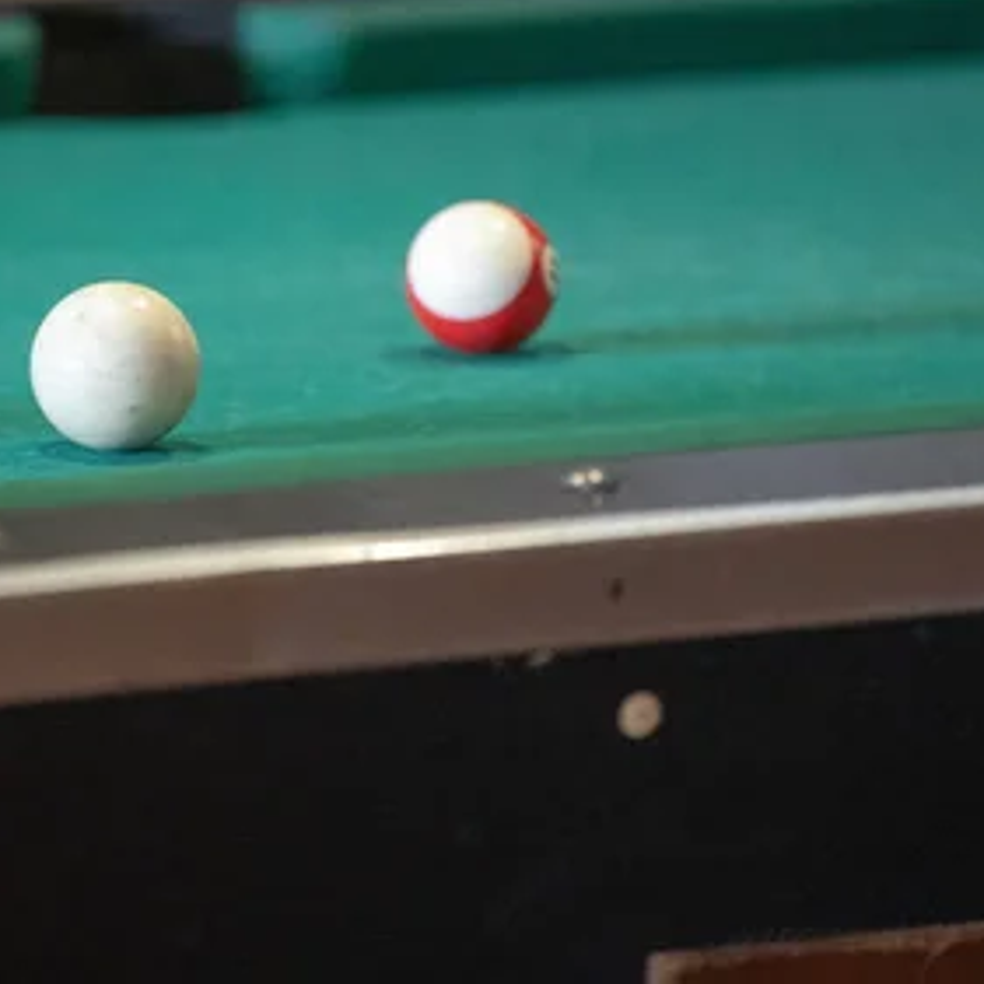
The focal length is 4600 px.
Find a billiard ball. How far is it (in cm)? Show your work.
Location: (113, 365)
Edge pixels: (71, 439), (155, 292)
Span in the image = sqrt((155 - 71)^2 + (439 - 292)^2) = 169 px
Real span ≈ 5.6 cm
Distance = focal length * real span / span in the image = 4600 * 5.6 / 169 = 152.4 cm
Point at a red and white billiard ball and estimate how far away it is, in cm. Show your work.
Location: (481, 278)
Edge pixels: (453, 208), (509, 348)
Span in the image = sqrt((509 - 453)^2 + (348 - 208)^2) = 151 px
Real span ≈ 5.5 cm
Distance = focal length * real span / span in the image = 4600 * 5.5 / 151 = 167.5 cm
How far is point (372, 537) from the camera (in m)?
1.36
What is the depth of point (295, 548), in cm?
134.7
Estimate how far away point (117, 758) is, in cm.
134.5
